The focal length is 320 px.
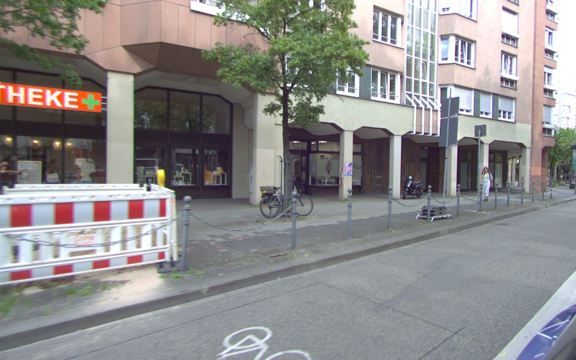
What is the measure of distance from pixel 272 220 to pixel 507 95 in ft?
64.9

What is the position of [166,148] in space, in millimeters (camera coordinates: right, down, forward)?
(-4964, -1221, 13195)

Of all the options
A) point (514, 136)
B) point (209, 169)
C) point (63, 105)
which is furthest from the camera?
point (514, 136)

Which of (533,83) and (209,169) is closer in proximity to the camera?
(209,169)

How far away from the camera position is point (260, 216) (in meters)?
9.73

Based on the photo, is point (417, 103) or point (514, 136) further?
point (514, 136)

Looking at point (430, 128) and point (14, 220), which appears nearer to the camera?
point (14, 220)

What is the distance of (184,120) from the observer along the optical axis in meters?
20.9

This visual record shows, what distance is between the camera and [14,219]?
364cm

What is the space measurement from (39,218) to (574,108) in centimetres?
10287

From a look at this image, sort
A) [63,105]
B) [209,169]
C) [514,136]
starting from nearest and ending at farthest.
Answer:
[63,105]
[209,169]
[514,136]

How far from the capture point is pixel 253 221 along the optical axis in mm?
8624

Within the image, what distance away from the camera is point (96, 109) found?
31.9 ft

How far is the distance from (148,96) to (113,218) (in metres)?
12.5

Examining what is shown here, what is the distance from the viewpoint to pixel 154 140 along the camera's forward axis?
519 inches

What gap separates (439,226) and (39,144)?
14.6m

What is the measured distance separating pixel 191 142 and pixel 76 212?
400 inches

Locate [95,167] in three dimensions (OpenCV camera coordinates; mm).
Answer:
(-7488, -458, 12555)

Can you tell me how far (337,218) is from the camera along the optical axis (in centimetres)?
951

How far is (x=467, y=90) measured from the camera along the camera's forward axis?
18792mm

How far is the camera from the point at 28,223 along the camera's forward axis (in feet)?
12.2

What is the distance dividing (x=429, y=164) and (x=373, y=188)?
19.9 ft

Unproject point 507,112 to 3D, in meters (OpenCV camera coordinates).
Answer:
(14.10, -4.18, 20.78)
